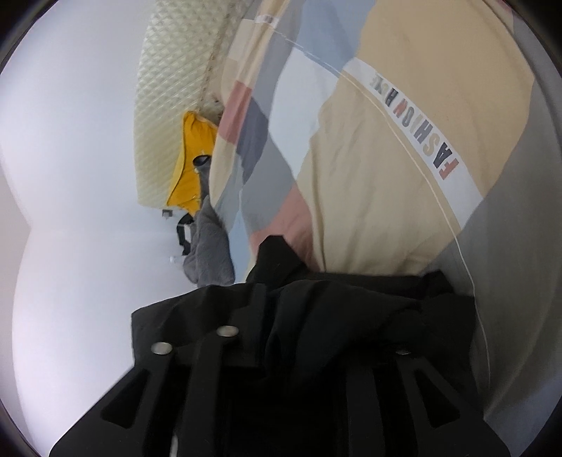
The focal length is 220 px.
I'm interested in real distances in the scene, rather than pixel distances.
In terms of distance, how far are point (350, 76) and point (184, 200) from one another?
3.802ft

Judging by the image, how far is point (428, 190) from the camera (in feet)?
0.438

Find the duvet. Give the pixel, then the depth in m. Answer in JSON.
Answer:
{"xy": [403, 210], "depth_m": 0.157}

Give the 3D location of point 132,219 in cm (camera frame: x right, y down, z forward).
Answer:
(-121.4, -12.4, 148.6)

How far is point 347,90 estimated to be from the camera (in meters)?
0.209

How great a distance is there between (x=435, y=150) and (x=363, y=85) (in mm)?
124

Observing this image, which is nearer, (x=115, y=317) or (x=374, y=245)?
(x=374, y=245)

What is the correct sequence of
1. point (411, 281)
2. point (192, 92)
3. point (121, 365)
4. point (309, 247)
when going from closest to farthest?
point (411, 281), point (309, 247), point (192, 92), point (121, 365)

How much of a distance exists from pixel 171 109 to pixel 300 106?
2.854 feet

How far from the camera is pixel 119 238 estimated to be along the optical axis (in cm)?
152.4

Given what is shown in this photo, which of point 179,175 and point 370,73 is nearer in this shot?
point 370,73

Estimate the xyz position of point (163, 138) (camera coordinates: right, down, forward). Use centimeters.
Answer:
(-60.9, -50.7, 94.3)

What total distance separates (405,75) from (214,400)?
25.4cm

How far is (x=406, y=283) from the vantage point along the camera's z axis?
0.450 ft

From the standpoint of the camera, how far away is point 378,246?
0.604ft

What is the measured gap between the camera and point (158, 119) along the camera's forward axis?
85.0cm

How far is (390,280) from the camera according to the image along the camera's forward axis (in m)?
0.148

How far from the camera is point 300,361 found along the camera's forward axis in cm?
7.6
